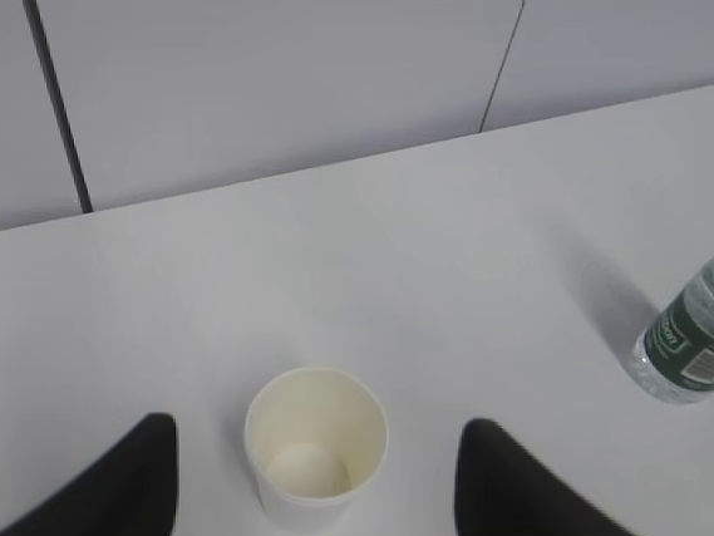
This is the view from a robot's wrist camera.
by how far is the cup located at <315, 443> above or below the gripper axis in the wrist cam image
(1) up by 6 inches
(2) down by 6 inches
2
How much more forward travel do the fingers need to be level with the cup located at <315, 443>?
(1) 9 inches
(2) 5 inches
1
